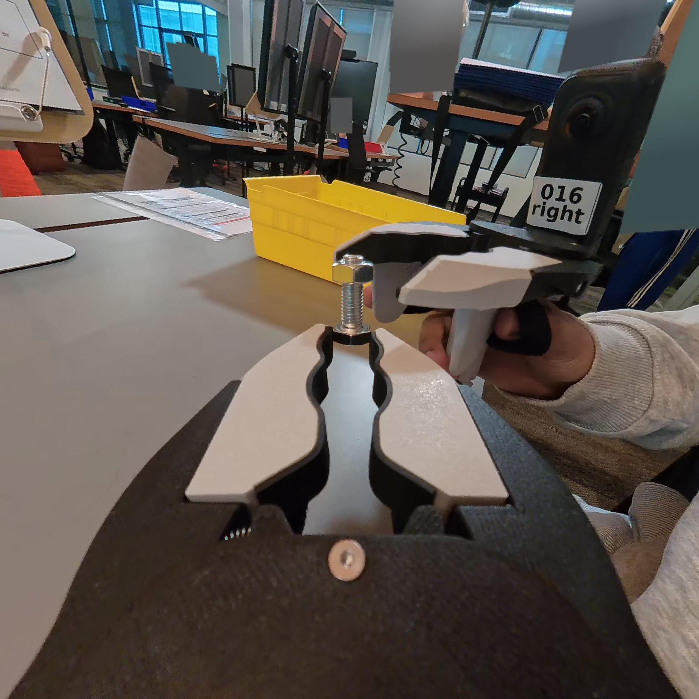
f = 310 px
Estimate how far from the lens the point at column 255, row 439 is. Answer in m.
Somewhere near 0.076m.
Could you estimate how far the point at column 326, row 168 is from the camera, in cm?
364.0cm or so.
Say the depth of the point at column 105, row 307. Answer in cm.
The depth is 30.1cm.
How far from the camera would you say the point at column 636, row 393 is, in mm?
Roughly 219mm.
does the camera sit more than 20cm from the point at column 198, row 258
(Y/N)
Y
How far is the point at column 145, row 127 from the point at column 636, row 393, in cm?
295.3cm
